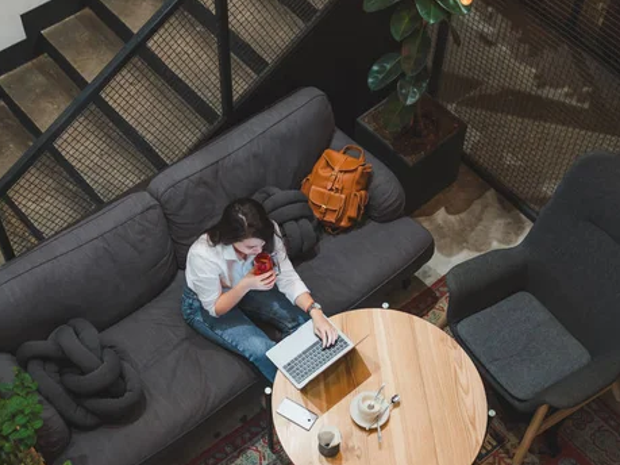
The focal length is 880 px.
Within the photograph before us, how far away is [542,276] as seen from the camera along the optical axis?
13.3ft

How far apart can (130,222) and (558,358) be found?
199 centimetres

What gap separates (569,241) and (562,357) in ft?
1.67

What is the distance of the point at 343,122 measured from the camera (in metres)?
5.16

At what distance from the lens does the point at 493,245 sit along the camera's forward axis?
4.88 m

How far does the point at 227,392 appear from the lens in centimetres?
387

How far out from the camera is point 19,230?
4082 millimetres

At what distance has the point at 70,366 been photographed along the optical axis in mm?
3713

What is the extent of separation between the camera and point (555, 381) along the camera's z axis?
3.81 m

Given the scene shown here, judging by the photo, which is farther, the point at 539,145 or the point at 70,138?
the point at 539,145

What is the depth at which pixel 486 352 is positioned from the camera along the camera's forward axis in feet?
12.8

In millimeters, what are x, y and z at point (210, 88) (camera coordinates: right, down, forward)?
(-505, -727, 4452)

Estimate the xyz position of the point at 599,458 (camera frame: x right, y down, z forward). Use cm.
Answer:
(133, 104, 409)

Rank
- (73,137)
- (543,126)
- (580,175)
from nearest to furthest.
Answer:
(580,175) → (73,137) → (543,126)

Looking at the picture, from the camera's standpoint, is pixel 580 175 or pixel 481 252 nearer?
pixel 580 175

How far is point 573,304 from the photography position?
3939mm

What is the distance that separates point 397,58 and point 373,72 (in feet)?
0.45

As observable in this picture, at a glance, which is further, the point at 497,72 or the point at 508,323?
the point at 497,72

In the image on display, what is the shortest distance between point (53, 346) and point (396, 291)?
6.01 ft

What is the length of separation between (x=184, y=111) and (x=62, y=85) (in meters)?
0.95

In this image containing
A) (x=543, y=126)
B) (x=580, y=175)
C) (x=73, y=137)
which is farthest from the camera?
(x=543, y=126)

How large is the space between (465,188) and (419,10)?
4.68 feet

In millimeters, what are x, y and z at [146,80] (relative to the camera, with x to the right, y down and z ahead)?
(-818, -760, 4400)
